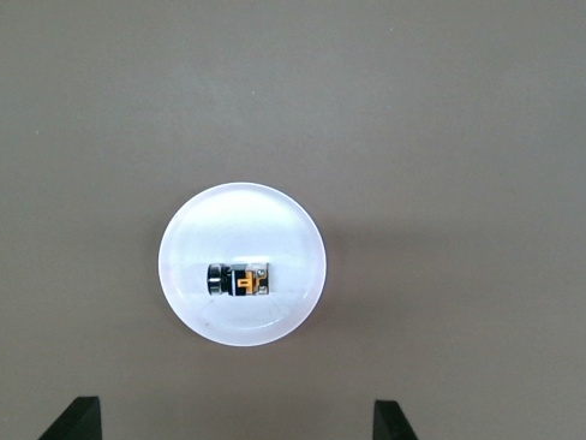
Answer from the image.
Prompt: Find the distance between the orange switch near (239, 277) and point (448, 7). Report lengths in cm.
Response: Around 36.2 centimeters.

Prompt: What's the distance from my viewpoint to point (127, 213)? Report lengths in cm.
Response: Around 51.6 centimeters.

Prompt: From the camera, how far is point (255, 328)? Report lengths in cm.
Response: Around 52.4 centimeters.

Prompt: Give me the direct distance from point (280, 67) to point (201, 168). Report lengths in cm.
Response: Around 13.9 centimeters.

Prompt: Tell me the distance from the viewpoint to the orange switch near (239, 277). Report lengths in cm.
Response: Around 48.9 centimeters.

